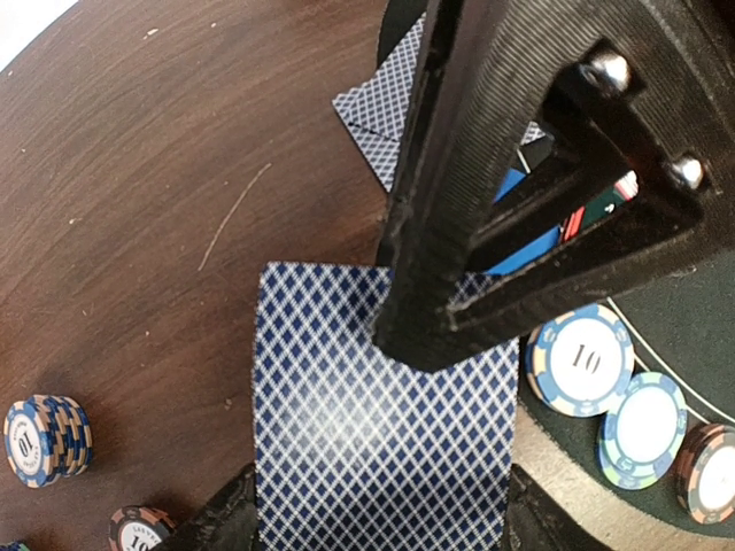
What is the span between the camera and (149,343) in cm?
14.7

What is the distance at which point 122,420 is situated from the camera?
14.0cm

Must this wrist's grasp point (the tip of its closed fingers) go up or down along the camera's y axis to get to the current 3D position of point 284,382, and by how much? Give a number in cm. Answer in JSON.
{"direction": "up", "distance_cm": 3.1}

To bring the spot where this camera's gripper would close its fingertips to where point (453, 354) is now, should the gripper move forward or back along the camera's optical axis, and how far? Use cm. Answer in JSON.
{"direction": "back", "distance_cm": 1.9}

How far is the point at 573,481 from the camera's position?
0.395 feet

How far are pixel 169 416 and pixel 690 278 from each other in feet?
0.75

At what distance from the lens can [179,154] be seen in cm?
16.6

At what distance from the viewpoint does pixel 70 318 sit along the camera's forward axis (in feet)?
0.50

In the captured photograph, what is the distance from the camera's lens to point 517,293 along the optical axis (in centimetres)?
6.8

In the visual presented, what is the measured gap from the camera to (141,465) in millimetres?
135

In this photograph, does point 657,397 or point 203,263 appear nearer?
point 657,397

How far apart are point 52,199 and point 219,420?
17.4cm

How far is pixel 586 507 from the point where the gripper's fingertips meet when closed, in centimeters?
8.9

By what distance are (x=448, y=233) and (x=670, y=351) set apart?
0.429 feet

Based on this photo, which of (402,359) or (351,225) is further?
(351,225)

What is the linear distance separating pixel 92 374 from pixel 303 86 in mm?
172

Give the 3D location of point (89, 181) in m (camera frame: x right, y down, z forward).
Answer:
(-0.162, -0.059, 0.170)

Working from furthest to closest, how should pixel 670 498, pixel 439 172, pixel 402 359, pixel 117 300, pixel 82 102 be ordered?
pixel 82 102 > pixel 117 300 > pixel 670 498 > pixel 402 359 > pixel 439 172

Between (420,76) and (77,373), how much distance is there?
193 millimetres

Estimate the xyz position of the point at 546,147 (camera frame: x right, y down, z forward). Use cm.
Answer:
(7.2, -5.9, 14.7)

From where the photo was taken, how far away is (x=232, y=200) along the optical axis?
0.16 meters

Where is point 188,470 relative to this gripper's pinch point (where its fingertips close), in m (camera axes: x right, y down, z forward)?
(-0.078, 0.022, 0.041)

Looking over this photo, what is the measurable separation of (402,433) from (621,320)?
102 millimetres

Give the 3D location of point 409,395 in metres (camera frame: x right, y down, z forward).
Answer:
(0.007, 0.024, 0.084)

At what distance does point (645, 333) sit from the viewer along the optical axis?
0.13 meters

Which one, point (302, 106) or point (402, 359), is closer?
point (402, 359)

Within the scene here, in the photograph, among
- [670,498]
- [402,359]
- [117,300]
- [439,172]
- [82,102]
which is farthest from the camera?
[82,102]
